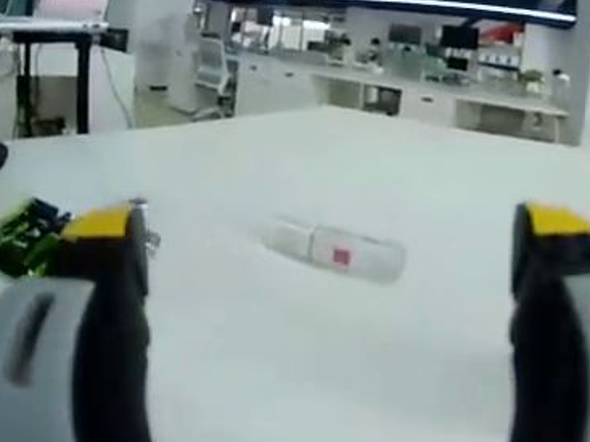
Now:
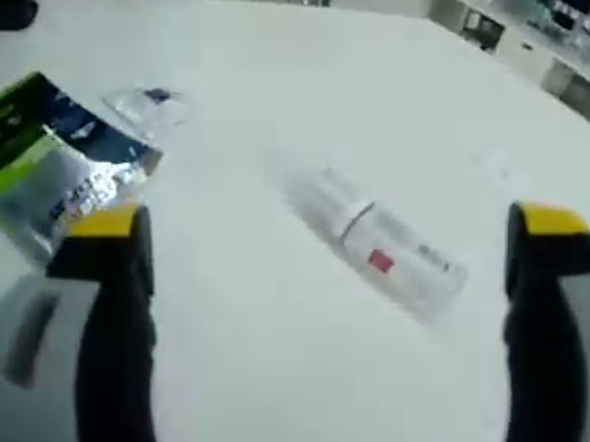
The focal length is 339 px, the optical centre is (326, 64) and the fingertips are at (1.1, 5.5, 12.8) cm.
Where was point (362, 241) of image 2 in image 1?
[323, 250]
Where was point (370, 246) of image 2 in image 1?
[330, 251]
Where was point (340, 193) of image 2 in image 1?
[296, 226]
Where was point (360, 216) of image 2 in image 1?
[313, 234]
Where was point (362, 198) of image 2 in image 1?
[314, 224]
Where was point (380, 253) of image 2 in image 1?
[340, 252]
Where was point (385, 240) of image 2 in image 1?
[339, 243]
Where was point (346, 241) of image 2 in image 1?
[312, 255]
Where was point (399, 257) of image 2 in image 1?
[351, 249]
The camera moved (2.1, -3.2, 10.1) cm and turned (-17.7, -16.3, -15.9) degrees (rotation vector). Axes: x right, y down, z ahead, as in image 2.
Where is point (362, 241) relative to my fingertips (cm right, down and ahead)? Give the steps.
Match in image 1: (323, 250)
Lens distortion: noticeable, but triangulation still works here
Corrected for the turn = (323, 250) rotated by (17.7, 16.3, 15.9) degrees = (383, 139)
Disparity in y = 139 - 241 = -102 px
Pixels from centre = 139 - 64 = 75 px
Depth = (focal length * move down - pixels from centre * move ahead) / disparity = (339 * (-3.2) - 75 * 10.1) / (-102) = (-1084.8 - 757.5) / (-102) = -1842.3 / (-102) = 18.1 cm
Right of the camera: about 2.2 cm
Down from the camera: about 10.6 cm
From the fingertips = (right, down, depth) - fingertips = (2.2, 10.6, 18.1) - (1.1, 5.5, 12.8) = (1.1, 5.1, 5.3) cm
Between the fingers? no
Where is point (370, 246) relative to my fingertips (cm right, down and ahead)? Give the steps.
Match in image 1: (330, 251)
Lens distortion: noticeable, but triangulation still works here
Corrected for the turn = (330, 251) rotated by (17.7, 16.3, 15.9) degrees = (389, 142)
Disparity in y = 142 - 246 = -104 px
Pixels from centre = 142 - 64 = 78 px
Depth = (focal length * move down - pixels from centre * move ahead) / disparity = (339 * (-3.2) - 78 * 10.1) / (-104) = (-1084.8 - 787.8) / (-104) = -1872.6 / (-104) = 18.0 cm
Right of the camera: about 2.7 cm
Down from the camera: about 10.9 cm
From the fingertips = (right, down, depth) - fingertips = (2.7, 10.9, 18.0) - (1.1, 5.5, 12.8) = (1.6, 5.4, 5.2) cm
Between the fingers? no
